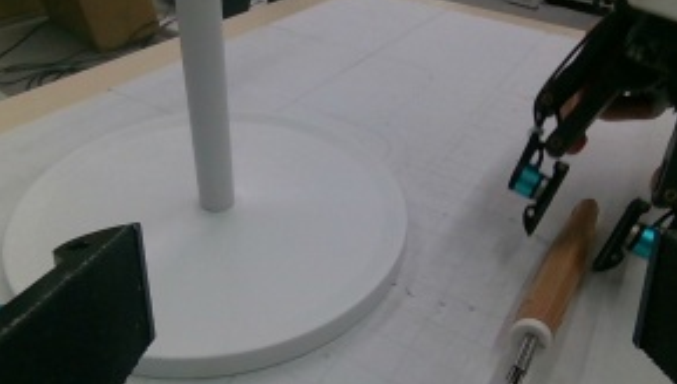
Query: What is the distance between the camera and pixel (476,48)?
Result: 53.8 cm.
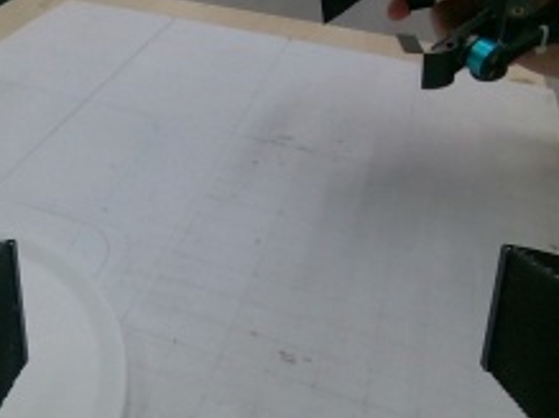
Query: What is the distance between the camera and pixel (225,368)?
Result: 26.4 cm.
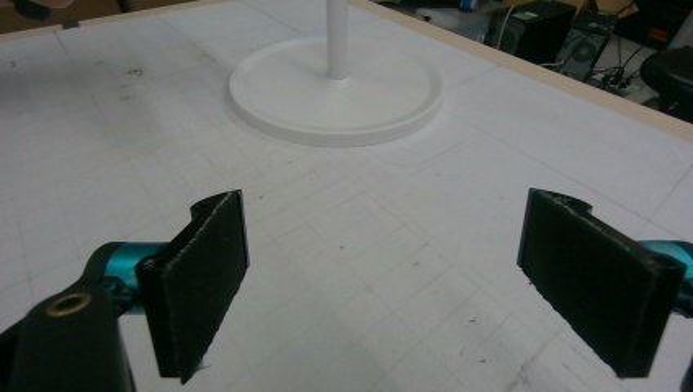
Query: What is the distance between the camera and pixel (394,190)?
Result: 24.8 cm.
